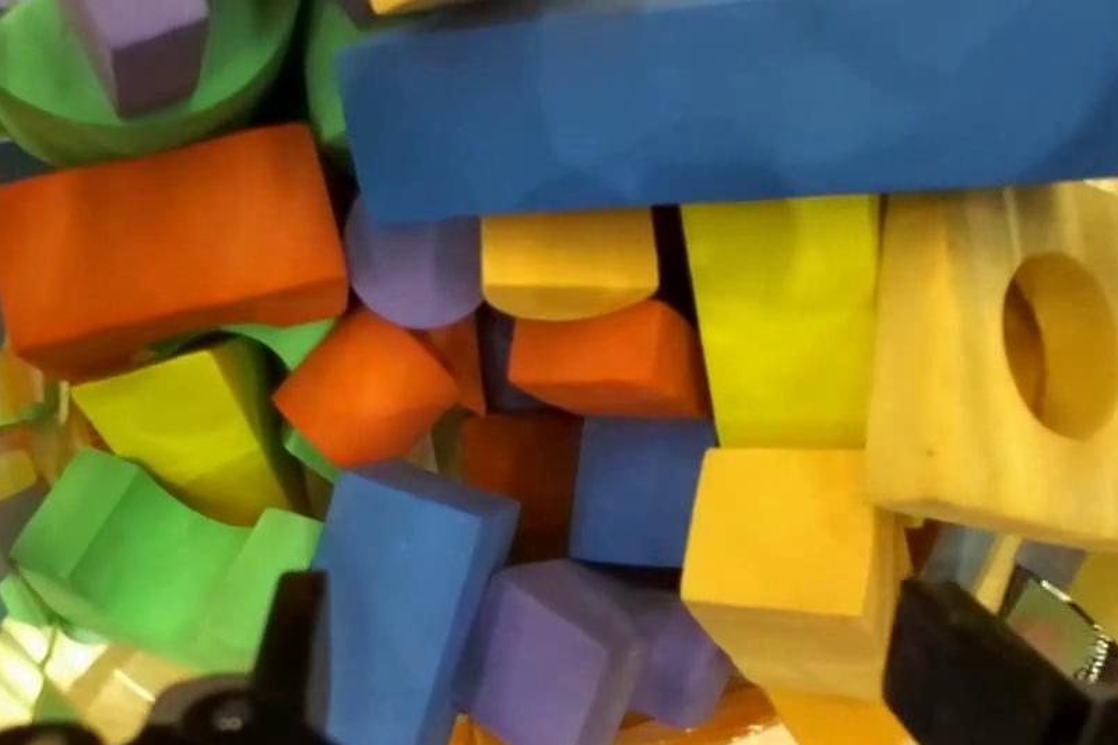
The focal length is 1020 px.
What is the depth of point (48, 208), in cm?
22.1
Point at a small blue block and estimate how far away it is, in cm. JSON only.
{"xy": [637, 454], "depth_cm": 26.2}
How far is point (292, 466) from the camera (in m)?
0.296
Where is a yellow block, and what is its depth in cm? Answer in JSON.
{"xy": [569, 266], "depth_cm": 21.7}
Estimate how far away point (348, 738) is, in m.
0.244
